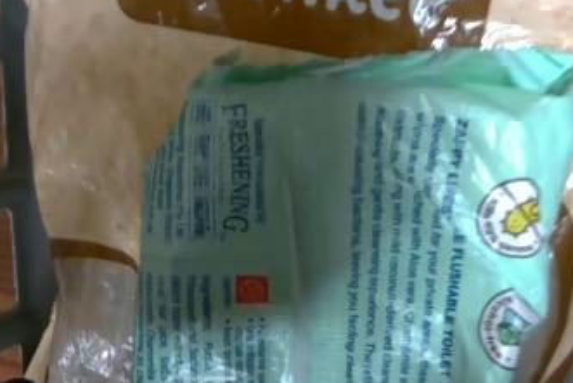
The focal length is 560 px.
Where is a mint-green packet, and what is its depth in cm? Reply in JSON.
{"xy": [357, 179], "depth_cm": 8.6}
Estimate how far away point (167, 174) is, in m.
0.09
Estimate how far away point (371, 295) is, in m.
0.09
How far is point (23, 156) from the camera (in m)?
0.14
